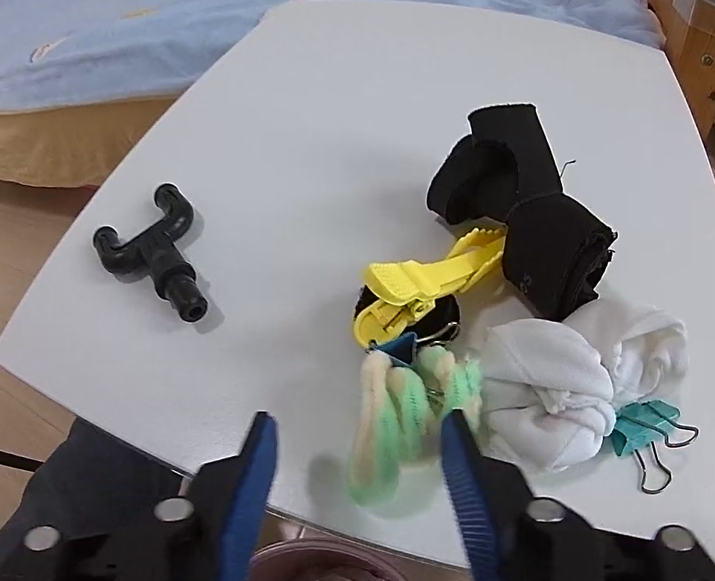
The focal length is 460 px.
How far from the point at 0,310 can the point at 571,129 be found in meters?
1.163

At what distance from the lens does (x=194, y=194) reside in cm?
22.0

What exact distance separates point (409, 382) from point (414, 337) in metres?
0.026

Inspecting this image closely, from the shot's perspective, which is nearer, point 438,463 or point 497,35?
point 438,463

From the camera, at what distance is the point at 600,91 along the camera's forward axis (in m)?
0.246

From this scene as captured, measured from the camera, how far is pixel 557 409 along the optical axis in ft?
0.384

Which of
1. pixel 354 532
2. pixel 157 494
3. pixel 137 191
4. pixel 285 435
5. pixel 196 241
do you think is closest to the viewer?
pixel 354 532

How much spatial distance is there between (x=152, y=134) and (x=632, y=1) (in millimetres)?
517

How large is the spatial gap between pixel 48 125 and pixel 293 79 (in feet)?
2.130

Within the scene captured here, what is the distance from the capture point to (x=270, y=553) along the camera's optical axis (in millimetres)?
357

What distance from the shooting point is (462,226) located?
189 mm

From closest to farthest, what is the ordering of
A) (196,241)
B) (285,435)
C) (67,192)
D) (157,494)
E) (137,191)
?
1. (285,435)
2. (196,241)
3. (137,191)
4. (157,494)
5. (67,192)

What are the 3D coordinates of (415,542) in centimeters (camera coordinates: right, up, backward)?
(1.8, -7.7, -12.4)

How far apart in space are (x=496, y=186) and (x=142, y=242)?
0.150 m

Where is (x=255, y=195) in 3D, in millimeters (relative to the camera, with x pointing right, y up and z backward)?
(-49, 46, -214)

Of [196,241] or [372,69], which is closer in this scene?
[196,241]

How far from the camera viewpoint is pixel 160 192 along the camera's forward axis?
0.679ft

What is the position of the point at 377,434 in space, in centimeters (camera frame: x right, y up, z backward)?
(0.5, -3.7, -11.3)

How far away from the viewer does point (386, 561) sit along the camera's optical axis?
13.58 inches

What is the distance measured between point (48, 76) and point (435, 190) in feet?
2.450

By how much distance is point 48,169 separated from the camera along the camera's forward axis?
30.55 inches

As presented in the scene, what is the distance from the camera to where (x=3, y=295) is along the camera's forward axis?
87.4 cm

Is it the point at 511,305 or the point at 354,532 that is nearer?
the point at 354,532
